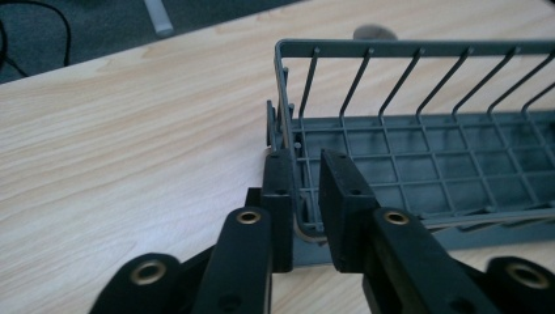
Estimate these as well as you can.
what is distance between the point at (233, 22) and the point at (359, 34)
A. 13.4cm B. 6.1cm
A
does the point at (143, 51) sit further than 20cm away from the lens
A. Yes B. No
A
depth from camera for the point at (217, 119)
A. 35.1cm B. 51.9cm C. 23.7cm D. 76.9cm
C
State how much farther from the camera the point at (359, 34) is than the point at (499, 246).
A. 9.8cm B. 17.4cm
A
